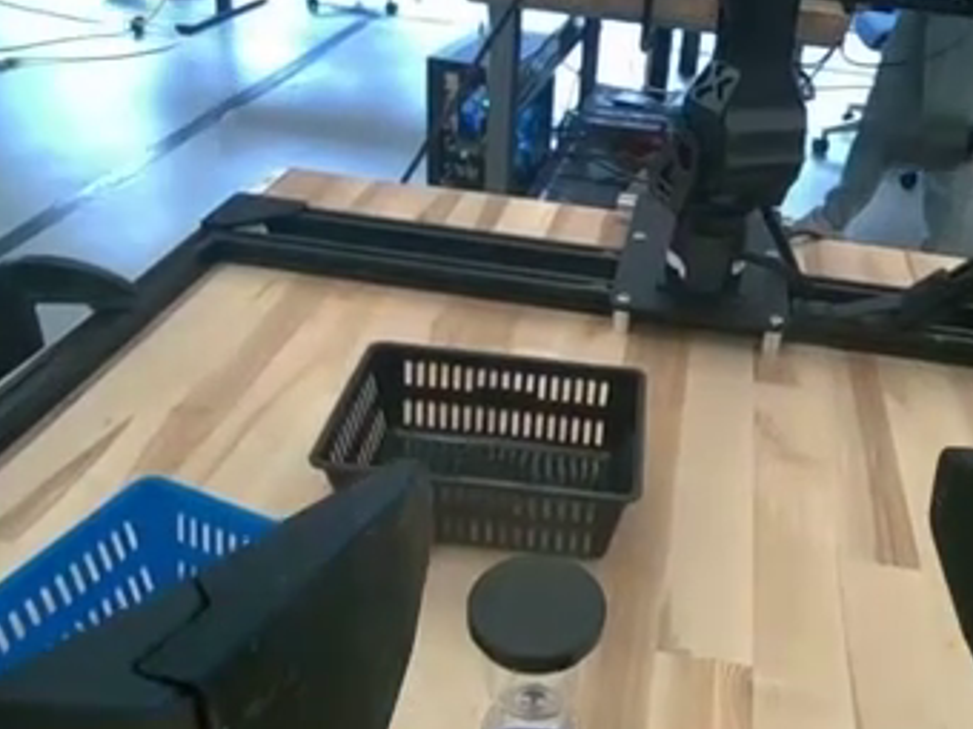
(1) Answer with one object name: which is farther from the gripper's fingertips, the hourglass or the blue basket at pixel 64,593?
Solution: the blue basket
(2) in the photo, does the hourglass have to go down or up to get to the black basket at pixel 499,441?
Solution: up
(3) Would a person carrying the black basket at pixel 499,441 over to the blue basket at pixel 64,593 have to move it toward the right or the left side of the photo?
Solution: left
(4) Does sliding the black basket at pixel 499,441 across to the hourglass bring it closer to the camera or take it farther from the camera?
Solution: closer
